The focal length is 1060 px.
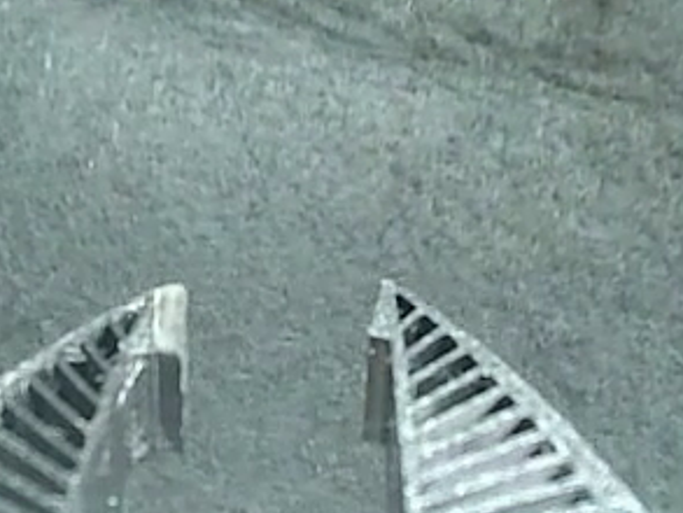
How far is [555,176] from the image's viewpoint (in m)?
0.18

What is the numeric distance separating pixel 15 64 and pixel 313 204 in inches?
2.06

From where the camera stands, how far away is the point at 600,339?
0.563 ft

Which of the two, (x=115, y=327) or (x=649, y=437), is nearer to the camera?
(x=115, y=327)

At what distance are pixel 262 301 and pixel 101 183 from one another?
0.101 feet

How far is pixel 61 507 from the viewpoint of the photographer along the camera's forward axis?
9.3cm

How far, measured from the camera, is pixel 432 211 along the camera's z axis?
6.72 inches

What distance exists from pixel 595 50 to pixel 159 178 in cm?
7.9

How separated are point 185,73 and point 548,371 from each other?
0.07 meters

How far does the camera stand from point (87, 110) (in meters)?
0.16

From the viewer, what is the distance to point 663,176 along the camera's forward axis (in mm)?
182

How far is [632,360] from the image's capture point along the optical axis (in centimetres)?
17.2

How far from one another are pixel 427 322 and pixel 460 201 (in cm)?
5.4

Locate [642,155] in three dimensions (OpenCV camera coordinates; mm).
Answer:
(50, -17, 182)

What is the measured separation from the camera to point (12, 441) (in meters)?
0.10

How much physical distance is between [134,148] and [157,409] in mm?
56

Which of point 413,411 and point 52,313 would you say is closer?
point 413,411

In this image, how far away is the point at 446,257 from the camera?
169 millimetres

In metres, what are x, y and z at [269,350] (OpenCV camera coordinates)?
(-0.011, 0.014, 0.159)

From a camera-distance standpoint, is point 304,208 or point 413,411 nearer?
point 413,411

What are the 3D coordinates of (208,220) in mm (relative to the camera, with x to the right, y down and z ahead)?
(-20, -5, 162)
